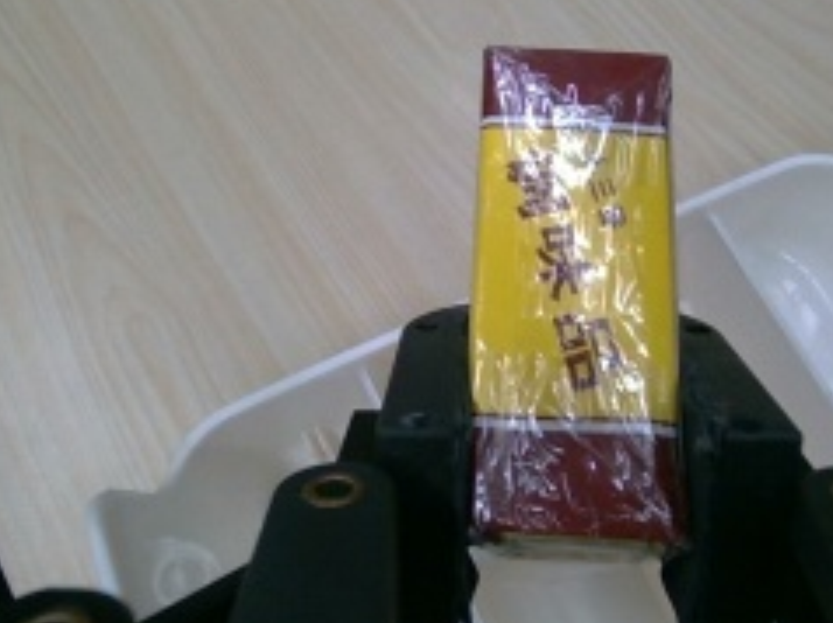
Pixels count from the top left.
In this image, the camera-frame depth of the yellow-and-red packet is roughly 8.7 cm.
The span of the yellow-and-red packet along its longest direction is 6.2 cm.
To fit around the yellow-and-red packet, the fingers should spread 2.3 cm.
